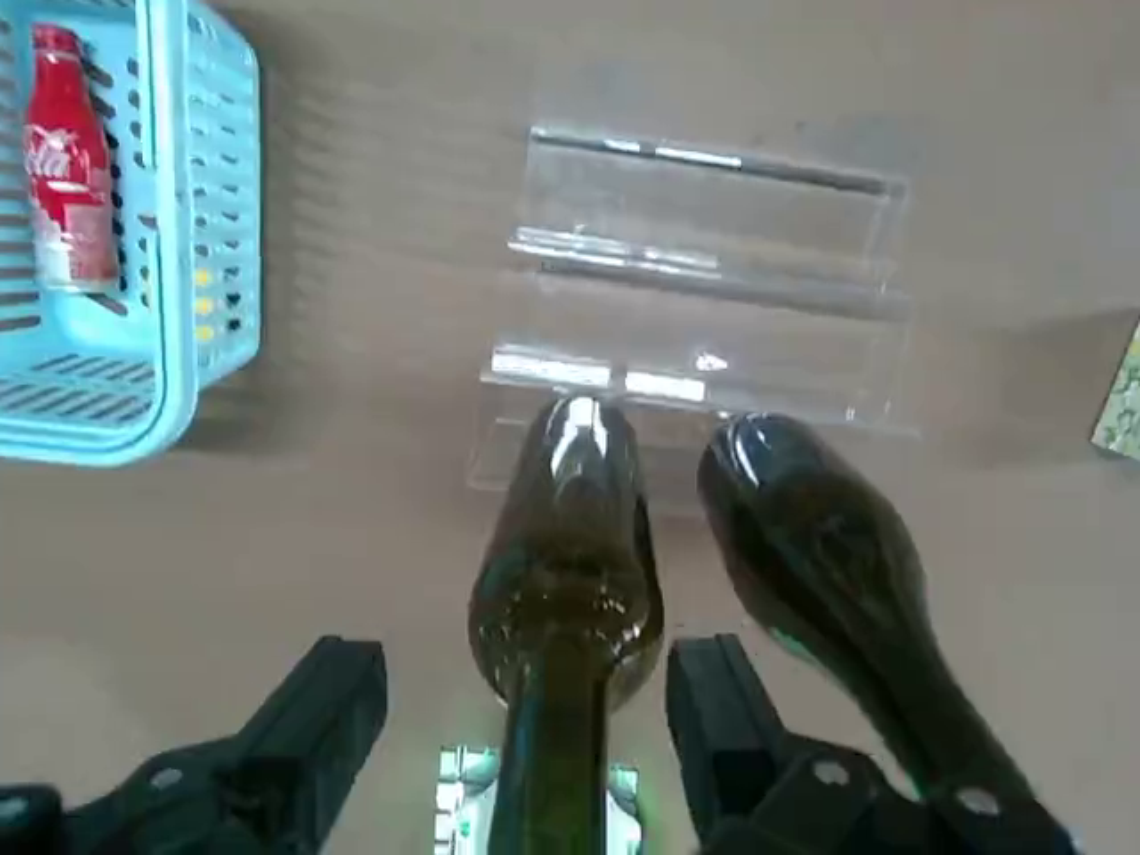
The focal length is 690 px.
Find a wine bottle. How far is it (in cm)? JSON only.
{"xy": [567, 615], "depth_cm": 22.1}
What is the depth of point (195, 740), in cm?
69.2
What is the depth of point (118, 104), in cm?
52.9
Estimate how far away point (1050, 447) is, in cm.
59.2
